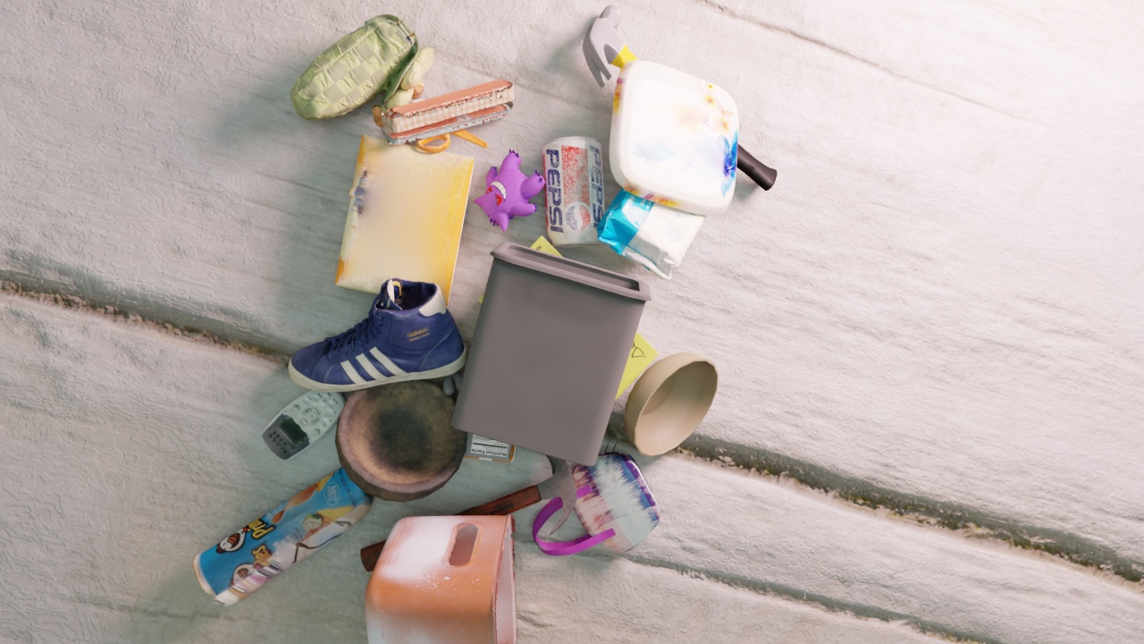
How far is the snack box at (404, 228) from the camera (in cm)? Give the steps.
Edge pixels: (402, 145), (374, 293)
Real size across the view ≈ 19.3 cm
Size in pixels = √((402 − 374)² + (293 − 145)²) = 151 px
Focal length ≈ 820 px
Distance from the camera = focal length × real size ÷ size in pixels = 820 × 19.3 ÷ 151 = 104.8 cm
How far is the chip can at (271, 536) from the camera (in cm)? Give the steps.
Edge pixels: (202, 588), (360, 488)
Real size across the view ≈ 24.0 cm
Size in pixels = √((360 − 202)² + (588 − 488)²) = 187 px
Distance from the camera = focal length × real size ÷ size in pixels = 820 × 24.0 ÷ 187 = 105.2 cm
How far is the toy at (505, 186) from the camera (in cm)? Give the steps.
Edge pixels: (490, 222), (539, 173)
Real size across the view ≈ 9.1 cm
Size in pixels = √((539 − 490)² + (222 − 173)²) = 69 px
Distance from the camera = focal length × real size ÷ size in pixels = 820 × 9.1 ÷ 69 = 108.1 cm
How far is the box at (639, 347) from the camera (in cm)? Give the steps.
Edge pixels: (539, 236), (627, 390)
Real size across the view ≈ 23.4 cm
Size in pixels = √((627 − 539)² + (390 − 236)²) = 177 px
Distance from the camera = focal length × real size ÷ size in pixels = 820 × 23.4 ÷ 177 = 108.4 cm
